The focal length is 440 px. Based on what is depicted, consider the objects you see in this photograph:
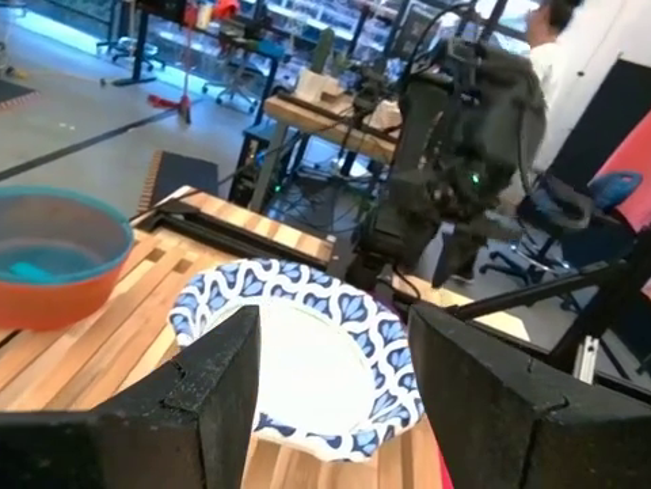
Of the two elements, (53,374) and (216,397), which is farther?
(53,374)

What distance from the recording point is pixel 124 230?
31.8 centimetres

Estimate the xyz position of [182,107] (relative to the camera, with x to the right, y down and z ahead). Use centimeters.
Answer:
(-146.8, -139.3, 439.9)

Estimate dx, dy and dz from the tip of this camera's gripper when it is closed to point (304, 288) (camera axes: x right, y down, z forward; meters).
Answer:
(-0.022, 0.018, 0.271)

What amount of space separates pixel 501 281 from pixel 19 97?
408.1 centimetres

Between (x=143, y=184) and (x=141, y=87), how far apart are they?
2408 mm

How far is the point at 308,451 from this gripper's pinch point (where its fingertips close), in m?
0.157

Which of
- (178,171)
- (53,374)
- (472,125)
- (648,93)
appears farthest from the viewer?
(648,93)

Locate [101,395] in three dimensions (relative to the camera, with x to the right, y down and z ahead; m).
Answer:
(-0.143, 0.096, 0.267)

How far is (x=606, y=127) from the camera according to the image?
411.9 cm

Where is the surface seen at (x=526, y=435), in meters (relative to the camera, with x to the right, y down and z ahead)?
(0.028, 0.027, 0.063)

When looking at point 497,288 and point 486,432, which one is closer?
point 486,432

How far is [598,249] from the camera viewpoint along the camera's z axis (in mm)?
3531

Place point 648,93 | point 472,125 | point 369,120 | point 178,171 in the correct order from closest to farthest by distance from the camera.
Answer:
1. point 472,125
2. point 369,120
3. point 178,171
4. point 648,93

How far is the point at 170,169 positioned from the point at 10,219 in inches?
116.71

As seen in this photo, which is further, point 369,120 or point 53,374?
point 369,120

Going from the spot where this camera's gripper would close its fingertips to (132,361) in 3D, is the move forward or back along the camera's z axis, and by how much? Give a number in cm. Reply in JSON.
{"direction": "forward", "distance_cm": 18.6}

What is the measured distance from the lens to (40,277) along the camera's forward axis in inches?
10.05

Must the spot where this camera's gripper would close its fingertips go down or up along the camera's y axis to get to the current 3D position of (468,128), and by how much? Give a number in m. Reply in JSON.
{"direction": "up", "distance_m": 0.142}

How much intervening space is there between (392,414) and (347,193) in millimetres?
3308

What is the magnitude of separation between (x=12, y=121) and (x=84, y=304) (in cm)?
344.2

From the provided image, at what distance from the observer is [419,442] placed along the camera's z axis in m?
0.332

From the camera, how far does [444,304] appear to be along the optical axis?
2.822ft

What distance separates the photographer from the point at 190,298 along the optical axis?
0.291m

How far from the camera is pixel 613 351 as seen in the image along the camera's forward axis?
3.291m

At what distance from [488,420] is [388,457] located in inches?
10.59

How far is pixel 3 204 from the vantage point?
0.297 m
